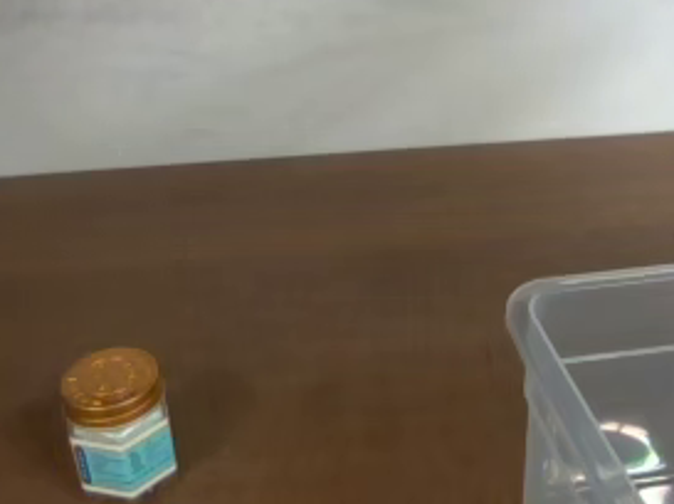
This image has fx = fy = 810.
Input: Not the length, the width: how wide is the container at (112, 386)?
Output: 3.8 cm
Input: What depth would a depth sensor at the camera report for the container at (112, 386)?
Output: 30.8 cm
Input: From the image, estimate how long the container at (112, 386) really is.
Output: 6.0 cm
